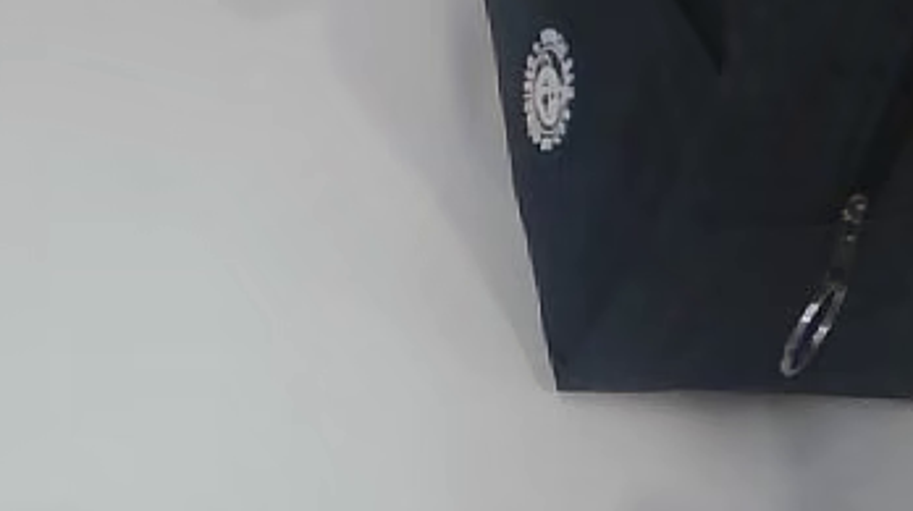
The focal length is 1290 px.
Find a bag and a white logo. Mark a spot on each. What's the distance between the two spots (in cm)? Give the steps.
Bag: pixel (791, 48), depth ≈ 30.9 cm
White logo: pixel (552, 93), depth ≈ 39.8 cm
Offset in the image plane ≈ 4.7 cm
Depth offset = 39.8 - 30.9 = 8.9 cm
Total distance = sqrt(offset in the image plane^2 + depth offset^2) = sqrt(4.7^2 + 8.9^2) = 10.1 cm
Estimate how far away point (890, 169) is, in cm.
33.9
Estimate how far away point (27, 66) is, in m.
0.480
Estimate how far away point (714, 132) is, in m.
0.328
